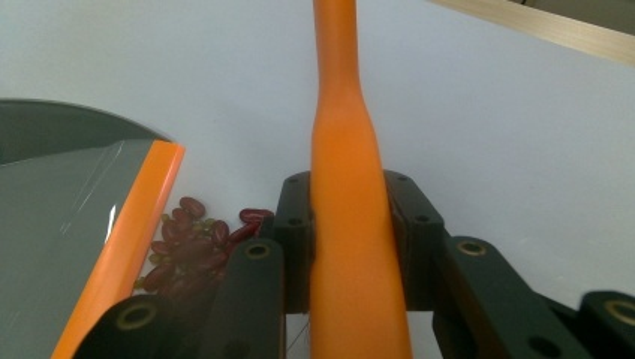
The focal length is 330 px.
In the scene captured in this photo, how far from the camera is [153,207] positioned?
158mm

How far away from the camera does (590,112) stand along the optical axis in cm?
21.4

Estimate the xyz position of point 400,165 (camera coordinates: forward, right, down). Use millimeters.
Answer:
(184, 47, -8)

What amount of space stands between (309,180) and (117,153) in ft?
0.429

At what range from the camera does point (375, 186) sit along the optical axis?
3.68 inches

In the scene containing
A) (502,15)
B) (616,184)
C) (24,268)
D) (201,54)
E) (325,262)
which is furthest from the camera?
(502,15)

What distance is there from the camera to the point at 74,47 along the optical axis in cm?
24.6

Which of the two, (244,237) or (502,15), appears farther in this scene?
(502,15)

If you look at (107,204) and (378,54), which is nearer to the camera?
(107,204)

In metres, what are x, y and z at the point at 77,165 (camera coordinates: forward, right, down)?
(0.179, -0.133, -0.008)

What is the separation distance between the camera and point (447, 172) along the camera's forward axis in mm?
182

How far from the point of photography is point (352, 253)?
0.080 metres

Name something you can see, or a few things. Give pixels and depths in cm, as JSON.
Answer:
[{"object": "orange lip", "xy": [123, 247], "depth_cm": 14.3}, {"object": "orange brush handle", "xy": [348, 225], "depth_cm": 8.5}, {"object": "beans", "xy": [190, 250], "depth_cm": 14.9}]

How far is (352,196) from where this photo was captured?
91 millimetres

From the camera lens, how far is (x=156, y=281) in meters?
0.138

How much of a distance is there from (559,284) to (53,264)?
22.9cm

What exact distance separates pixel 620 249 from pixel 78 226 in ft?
0.864

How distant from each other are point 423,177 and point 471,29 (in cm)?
17.0
